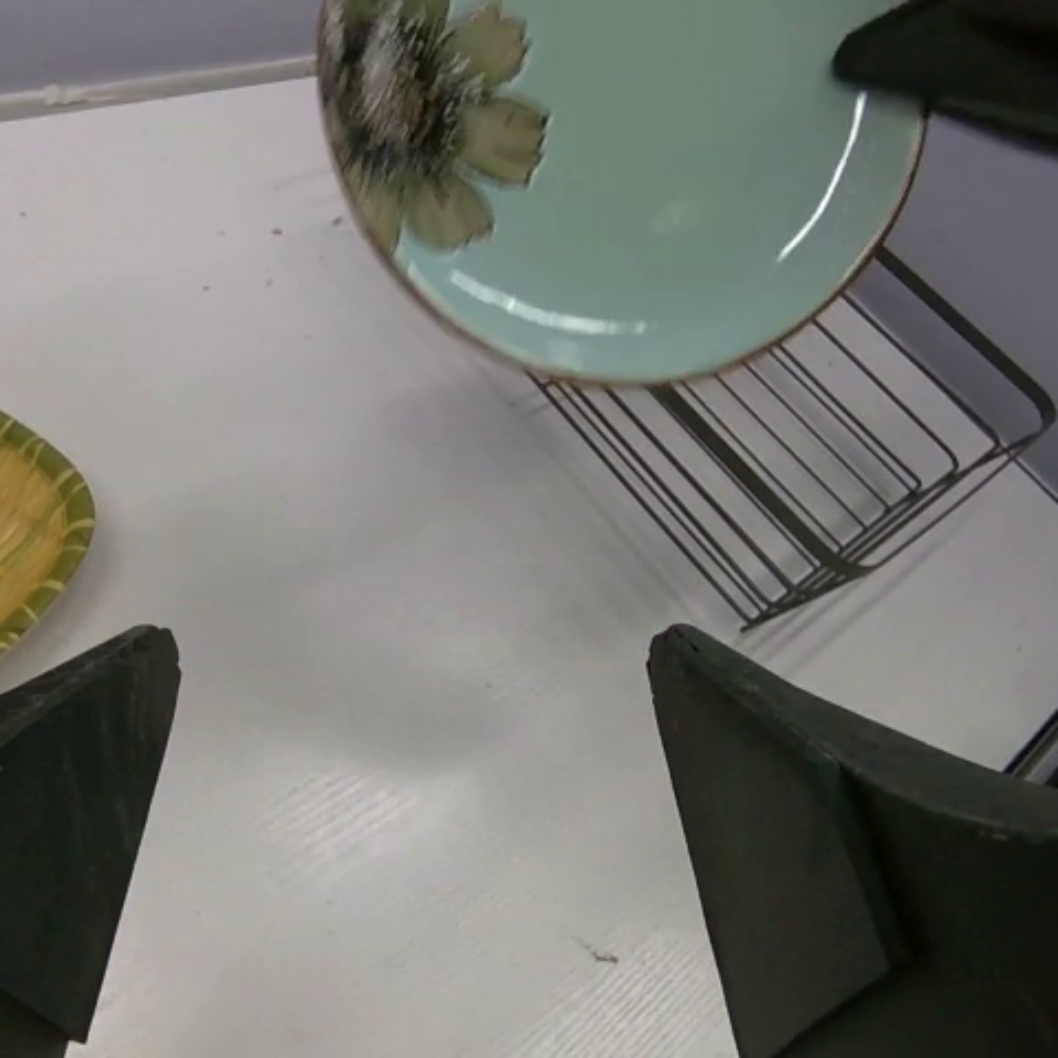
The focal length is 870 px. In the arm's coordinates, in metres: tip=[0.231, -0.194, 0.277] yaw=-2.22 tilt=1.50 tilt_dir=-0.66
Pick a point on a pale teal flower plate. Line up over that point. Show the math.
Pale teal flower plate: at (624, 188)
Spot straight below the gripper: (274, 930)
Error right in the picture: about 0.069 m
Error up in the picture: about 0.182 m
Picture right, in the arm's axes = (cos(yaw), sin(yaw)) = (cos(-2.22), sin(-2.22)) = (-0.605, -0.797)
Picture up, in the arm's axes = (-sin(yaw), cos(yaw)) = (0.797, -0.605)
Move = error right * picture right + error up * picture up = 0.069 * (-0.605, -0.797) + 0.182 * (0.797, -0.605) = (0.103, -0.165) m
Goal = tip + move = (0.231, -0.194) + (0.103, -0.165) = (0.334, -0.359) m
Length of the move = sqrt(0.103^2 + (-0.165)^2) = 0.195 m
Lined up to begin with (within 0.02 m)? 0.195 >= 0.02, so no
